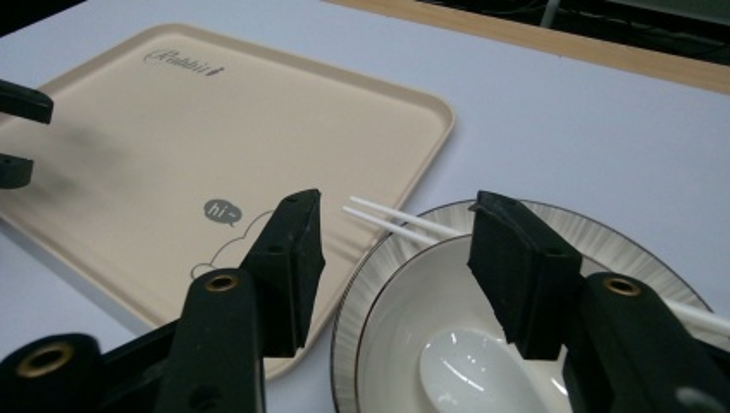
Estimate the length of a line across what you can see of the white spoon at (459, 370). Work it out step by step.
True size ≈ 5.2 cm
Endpoints: (419, 370), (524, 370)
Size in the image = 524 - 419 = 105 px
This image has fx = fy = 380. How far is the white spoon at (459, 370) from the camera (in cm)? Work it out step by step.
Depth = focal length * true size / size in the image = 380 * 5.2 / 105 = 18.8 cm
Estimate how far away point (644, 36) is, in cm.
139.8
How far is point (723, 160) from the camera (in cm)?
27.8
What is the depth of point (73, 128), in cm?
33.9
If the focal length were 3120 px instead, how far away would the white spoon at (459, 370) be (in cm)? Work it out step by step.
Depth = focal length * true size / size in the image = 3120 * 5.2 / 105 = 154.5 cm
